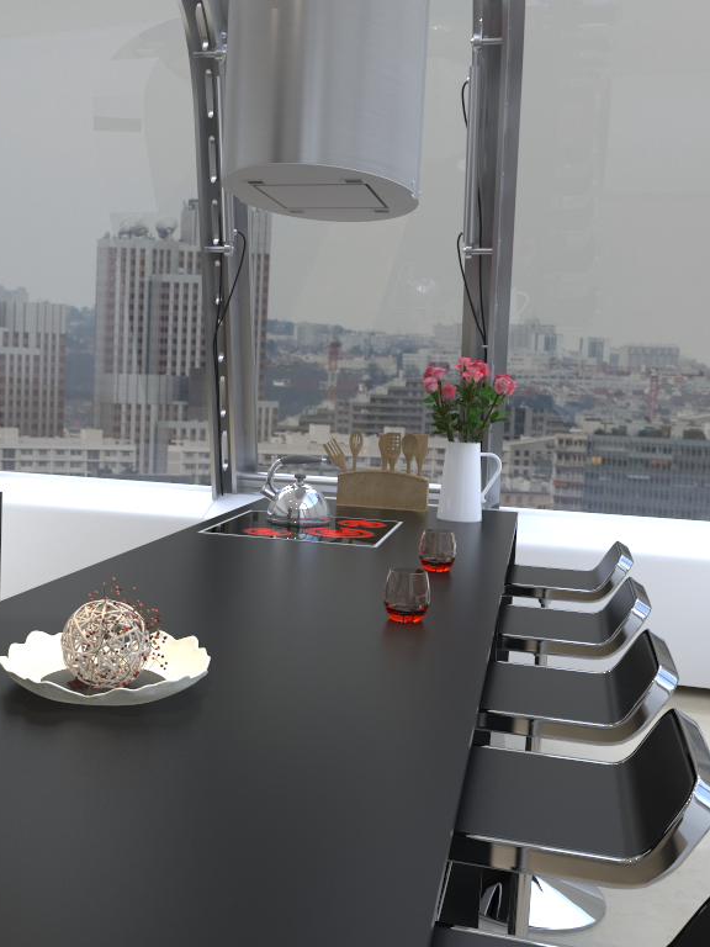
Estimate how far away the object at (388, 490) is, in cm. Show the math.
Endpoints: (337, 485), (428, 493)
Physical size ≈ 36.0 cm
Apparent size = sqrt((428 - 337)^2 + (493 - 485)^2) = 91 px
Focal length ≈ 1090 px
Depth = focal length * physical size / apparent size = 1090 * 36.0 / 91 = 431.2 cm
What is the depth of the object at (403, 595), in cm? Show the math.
Endpoints: (406, 568), (406, 622)
Physical size ≈ 11.5 cm
Apparent size = 622 - 568 = 54 px
Depth = focal length * physical size / apparent size = 1090 * 11.5 / 54 = 232.1 cm
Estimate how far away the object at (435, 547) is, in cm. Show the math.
Endpoints: (437, 529), (437, 572)
Physical size ≈ 11.5 cm
Apparent size = 572 - 529 = 43 px
Depth = focal length * physical size / apparent size = 1090 * 11.5 / 43 = 291.5 cm
